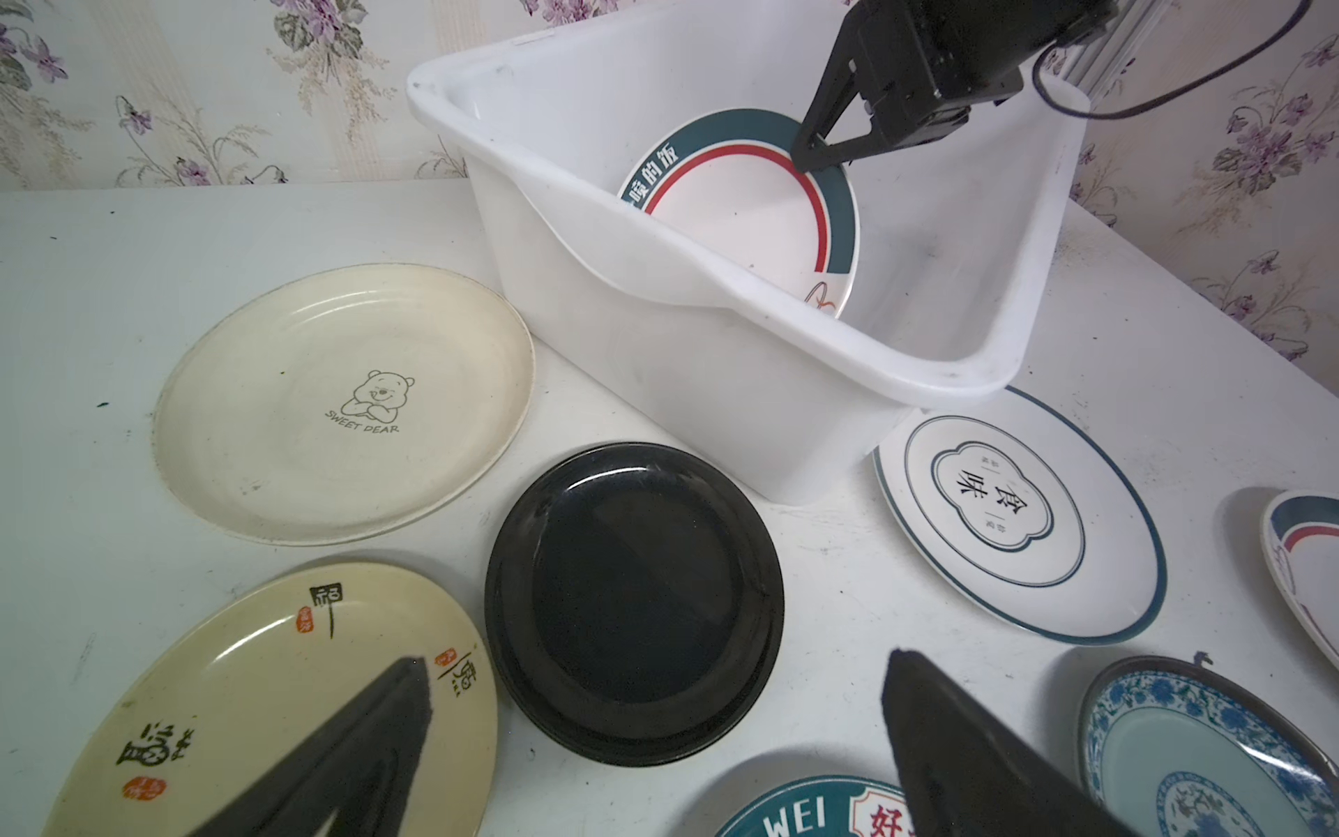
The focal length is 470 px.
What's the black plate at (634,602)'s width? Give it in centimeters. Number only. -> 14.7
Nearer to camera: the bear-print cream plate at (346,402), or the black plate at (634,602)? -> black plate
